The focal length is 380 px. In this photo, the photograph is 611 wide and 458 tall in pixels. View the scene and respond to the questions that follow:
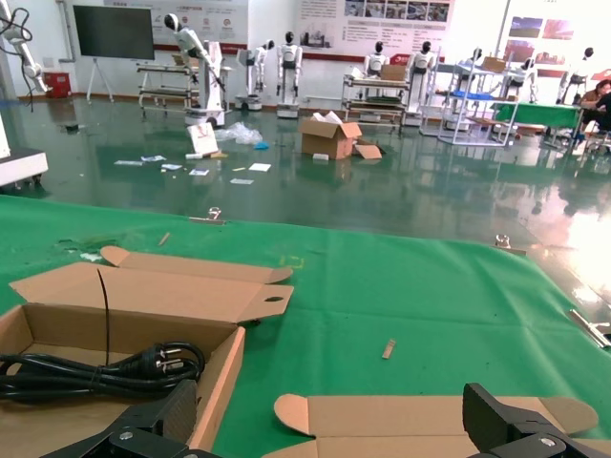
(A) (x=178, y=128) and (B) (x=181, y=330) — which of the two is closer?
(B) (x=181, y=330)

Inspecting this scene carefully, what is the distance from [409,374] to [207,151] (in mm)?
3834

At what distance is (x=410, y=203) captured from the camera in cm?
308.1

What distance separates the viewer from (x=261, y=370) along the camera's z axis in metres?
0.406

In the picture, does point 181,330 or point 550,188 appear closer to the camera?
point 181,330

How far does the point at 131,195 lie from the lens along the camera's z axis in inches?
115.46

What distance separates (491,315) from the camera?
20.32 inches

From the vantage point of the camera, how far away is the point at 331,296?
544 millimetres

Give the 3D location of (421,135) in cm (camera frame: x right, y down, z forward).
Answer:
(158.7, -133.2, 519.9)

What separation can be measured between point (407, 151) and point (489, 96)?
118.4 centimetres

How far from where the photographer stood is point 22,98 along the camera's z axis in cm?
537.9

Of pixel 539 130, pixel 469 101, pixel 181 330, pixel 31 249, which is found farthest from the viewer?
pixel 539 130

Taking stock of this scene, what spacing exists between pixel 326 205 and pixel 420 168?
4.778 ft

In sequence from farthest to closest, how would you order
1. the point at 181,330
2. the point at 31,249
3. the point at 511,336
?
the point at 31,249 > the point at 511,336 > the point at 181,330

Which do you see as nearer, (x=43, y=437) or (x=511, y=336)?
(x=43, y=437)

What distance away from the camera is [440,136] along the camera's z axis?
5.045 m

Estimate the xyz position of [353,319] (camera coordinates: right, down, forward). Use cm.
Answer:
(6.2, 11.7, 50.0)

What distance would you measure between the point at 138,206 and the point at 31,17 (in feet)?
14.414

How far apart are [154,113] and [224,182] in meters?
3.022

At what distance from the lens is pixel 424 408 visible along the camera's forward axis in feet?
1.203

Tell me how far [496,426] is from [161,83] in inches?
250.95

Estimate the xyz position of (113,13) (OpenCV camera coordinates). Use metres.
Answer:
(-2.790, -3.127, 5.307)

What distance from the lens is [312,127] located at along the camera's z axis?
4.105 metres
